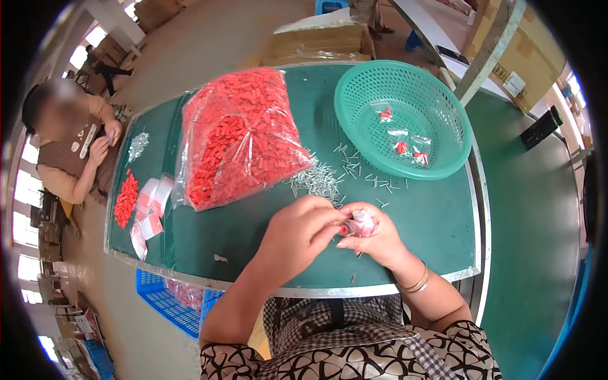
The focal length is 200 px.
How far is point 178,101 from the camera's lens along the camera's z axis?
1.675 ft

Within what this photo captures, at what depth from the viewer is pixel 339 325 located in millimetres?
323

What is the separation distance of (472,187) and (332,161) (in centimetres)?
34.4

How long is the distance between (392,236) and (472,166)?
32.5 cm

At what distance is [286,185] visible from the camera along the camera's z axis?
0.381 m

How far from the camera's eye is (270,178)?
36.5 cm

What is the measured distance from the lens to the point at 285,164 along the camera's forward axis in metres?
0.362

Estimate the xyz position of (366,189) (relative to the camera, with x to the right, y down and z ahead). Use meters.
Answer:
(0.122, -0.019, 0.361)

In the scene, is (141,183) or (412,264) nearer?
(412,264)

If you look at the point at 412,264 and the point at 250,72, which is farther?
the point at 250,72

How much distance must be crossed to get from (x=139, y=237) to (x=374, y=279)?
58.1 cm

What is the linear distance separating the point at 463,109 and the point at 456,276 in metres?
0.343

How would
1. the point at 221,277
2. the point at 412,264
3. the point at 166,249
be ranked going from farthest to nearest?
the point at 166,249, the point at 221,277, the point at 412,264

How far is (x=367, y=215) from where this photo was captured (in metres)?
0.256

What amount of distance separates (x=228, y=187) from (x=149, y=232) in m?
0.279

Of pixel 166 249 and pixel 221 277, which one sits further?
pixel 166 249

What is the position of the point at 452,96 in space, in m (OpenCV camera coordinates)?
(0.311, -0.214, 0.273)

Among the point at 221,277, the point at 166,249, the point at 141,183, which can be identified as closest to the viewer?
the point at 221,277

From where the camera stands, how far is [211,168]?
403 millimetres

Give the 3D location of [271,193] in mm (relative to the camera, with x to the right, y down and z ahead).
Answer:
(-64, -11, 386)

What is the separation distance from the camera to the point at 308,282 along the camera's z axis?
1.098 feet

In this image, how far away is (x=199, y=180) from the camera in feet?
1.236

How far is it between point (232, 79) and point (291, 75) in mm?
185
